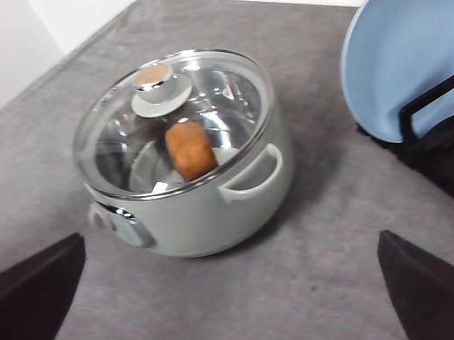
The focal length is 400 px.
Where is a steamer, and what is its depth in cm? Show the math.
Location: (237, 219)
Opposite edges: (88, 188), (284, 123)
Size in the image = √((284 − 88)² + (188 − 123)²) = 206 px
Actual size ≈ 22.3 cm
Depth = focal length × actual size / size in the image = 400 × 22.3 / 206 = 43.3 cm
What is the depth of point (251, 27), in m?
0.805
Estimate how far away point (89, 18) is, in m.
1.315
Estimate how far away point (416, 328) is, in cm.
9.7
